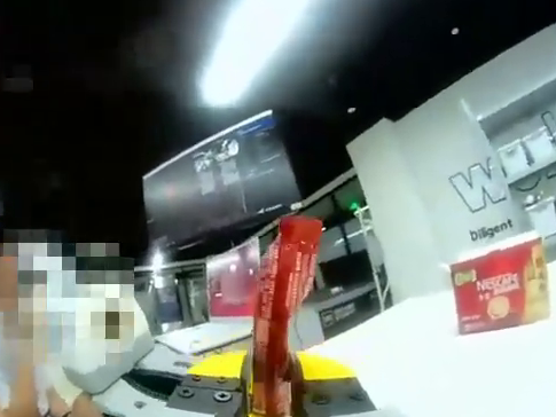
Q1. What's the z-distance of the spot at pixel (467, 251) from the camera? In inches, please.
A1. 79.7

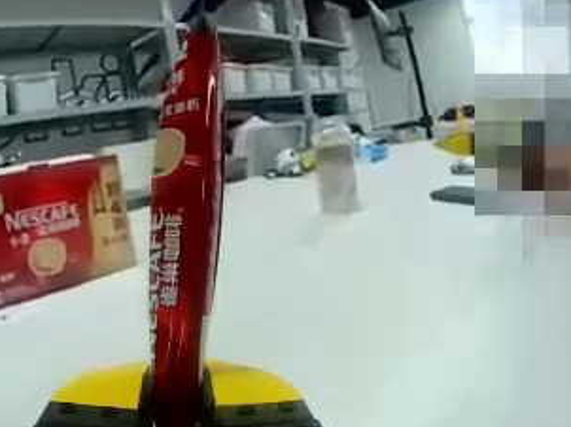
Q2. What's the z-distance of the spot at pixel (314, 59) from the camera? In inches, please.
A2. 164.5

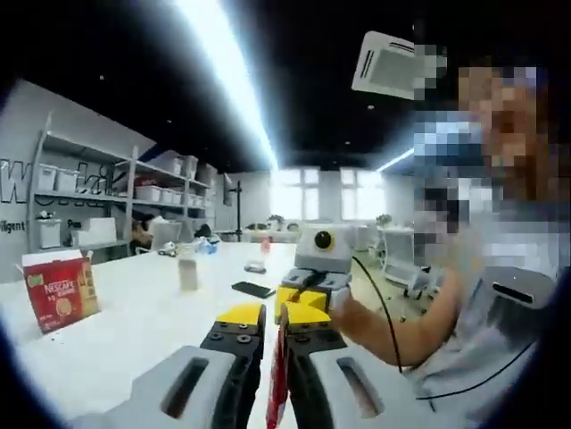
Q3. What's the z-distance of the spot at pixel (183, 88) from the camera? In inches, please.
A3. 70.2

